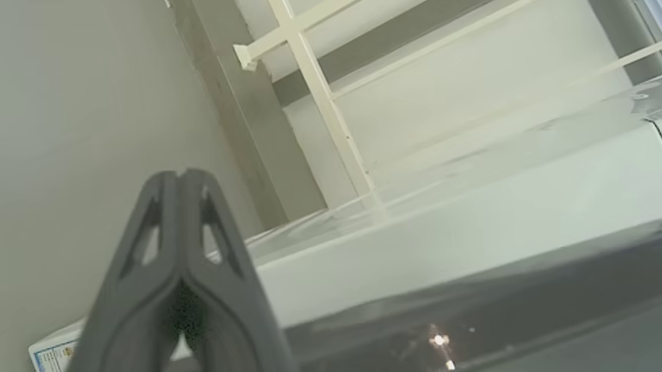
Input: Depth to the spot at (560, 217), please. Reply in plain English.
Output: Maybe 17.0 inches.
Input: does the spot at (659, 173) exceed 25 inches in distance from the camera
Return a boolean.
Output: False
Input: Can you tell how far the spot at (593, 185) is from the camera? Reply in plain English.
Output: Roughly 16.9 inches.
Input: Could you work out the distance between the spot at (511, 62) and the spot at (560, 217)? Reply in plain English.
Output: I get 37.0 inches.
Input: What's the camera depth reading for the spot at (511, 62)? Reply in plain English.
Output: I'd say 51.3 inches.
